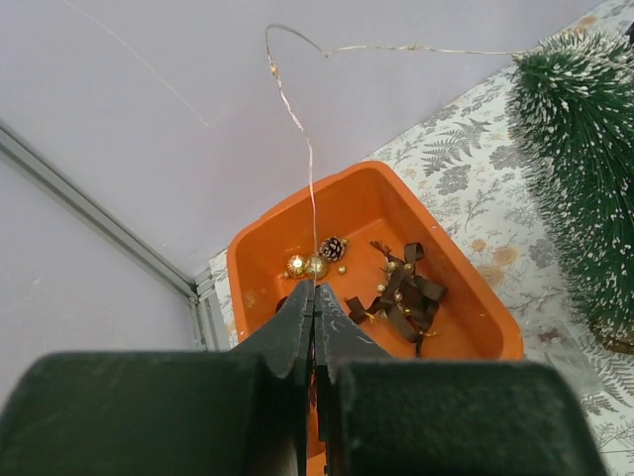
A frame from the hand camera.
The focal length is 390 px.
From where this photo was taken, how far away is the pine cone at column 332, row 248? A rough figure will do.
612 millimeters
Out of the point at column 282, row 196 and the tree at column 584, row 169, which one is the farther away?
The point at column 282, row 196
distance from camera to the tray at column 492, row 335? A rough figure will do.
387 millimeters
The point at column 462, row 279 is how far from the camera? A rough figure will do.
413 millimeters
Estimate, in the real 3D scene, the distance from the point at column 462, row 279 to the tray at column 492, row 335. A rough figure will do.
64 millimeters
Could you work out the distance between the point at column 282, row 196 and the tree at column 584, row 169? A rough figure will do.
576 millimeters
Along the viewing direction, how far away is the point at column 408, row 128? A rough figure will do.
775 millimeters
Where along the depth axis is the point at column 483, row 134, counting from the camera? A rough figure will do.
678 millimeters
